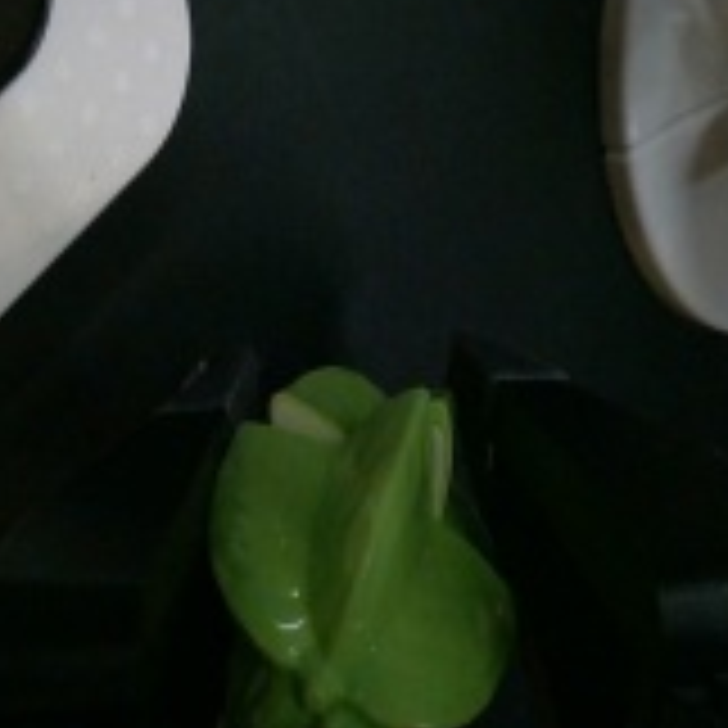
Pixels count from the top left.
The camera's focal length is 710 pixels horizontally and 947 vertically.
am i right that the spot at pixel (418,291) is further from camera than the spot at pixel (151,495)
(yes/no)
Yes.
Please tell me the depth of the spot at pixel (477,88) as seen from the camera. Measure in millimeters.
171
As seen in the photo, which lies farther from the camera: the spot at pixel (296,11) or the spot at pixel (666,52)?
spot at pixel (666,52)
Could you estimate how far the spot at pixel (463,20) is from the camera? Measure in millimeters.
166
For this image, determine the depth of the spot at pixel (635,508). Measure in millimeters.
84
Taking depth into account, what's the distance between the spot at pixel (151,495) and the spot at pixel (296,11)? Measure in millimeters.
91
